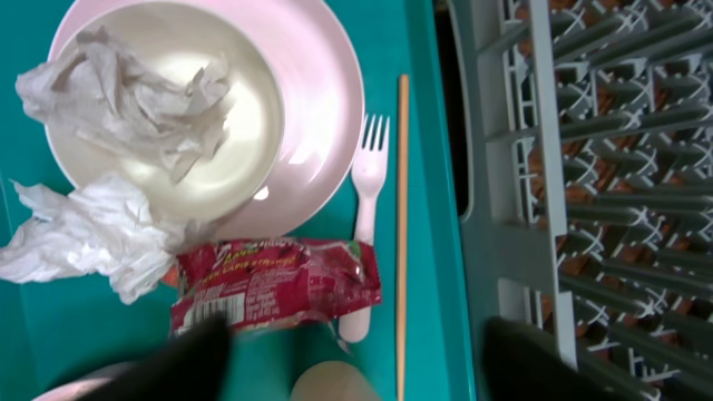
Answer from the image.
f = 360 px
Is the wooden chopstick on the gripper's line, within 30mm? Nope
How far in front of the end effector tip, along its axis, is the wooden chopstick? About 199mm
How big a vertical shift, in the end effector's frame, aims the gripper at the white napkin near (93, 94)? Up by 44mm
